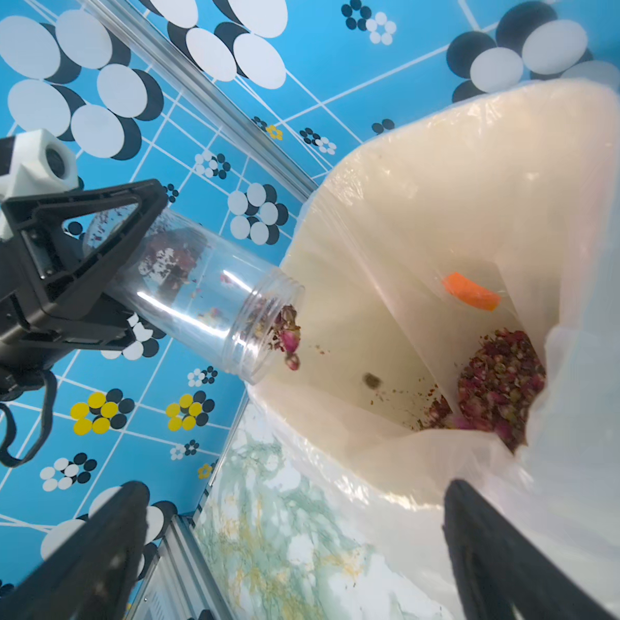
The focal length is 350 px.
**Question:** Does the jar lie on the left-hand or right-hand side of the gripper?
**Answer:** left

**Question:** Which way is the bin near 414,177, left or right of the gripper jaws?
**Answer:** right

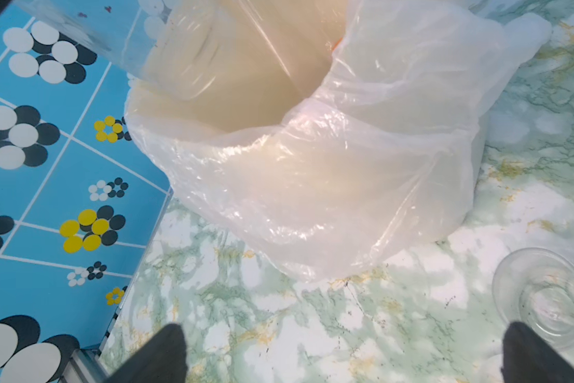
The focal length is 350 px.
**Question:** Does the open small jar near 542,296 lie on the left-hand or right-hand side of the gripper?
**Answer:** right

